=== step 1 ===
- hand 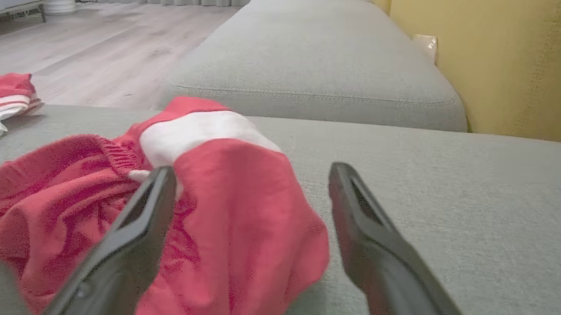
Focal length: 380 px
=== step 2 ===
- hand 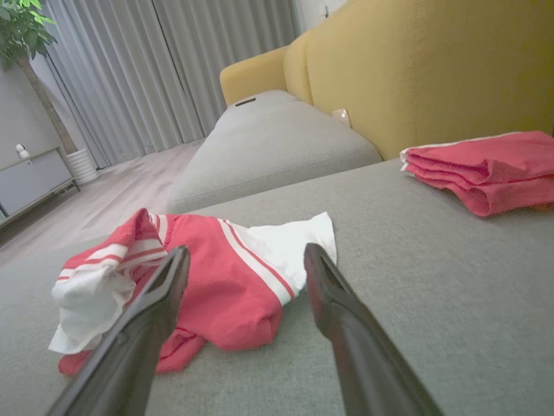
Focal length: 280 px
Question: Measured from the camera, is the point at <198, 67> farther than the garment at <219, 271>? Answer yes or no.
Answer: yes

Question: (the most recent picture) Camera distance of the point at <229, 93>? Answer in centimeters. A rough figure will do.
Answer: 287

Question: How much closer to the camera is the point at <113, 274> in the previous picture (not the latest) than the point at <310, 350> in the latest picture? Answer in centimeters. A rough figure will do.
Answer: 12

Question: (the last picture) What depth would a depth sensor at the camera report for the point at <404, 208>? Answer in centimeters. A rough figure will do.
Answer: 32

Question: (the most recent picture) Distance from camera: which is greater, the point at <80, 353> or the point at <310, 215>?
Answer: point at <310, 215>

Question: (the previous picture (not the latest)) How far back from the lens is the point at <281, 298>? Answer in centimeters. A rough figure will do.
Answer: 18

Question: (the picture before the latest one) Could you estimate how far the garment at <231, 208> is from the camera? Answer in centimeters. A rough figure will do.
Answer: 18

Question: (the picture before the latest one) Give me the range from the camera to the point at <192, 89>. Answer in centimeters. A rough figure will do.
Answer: 66

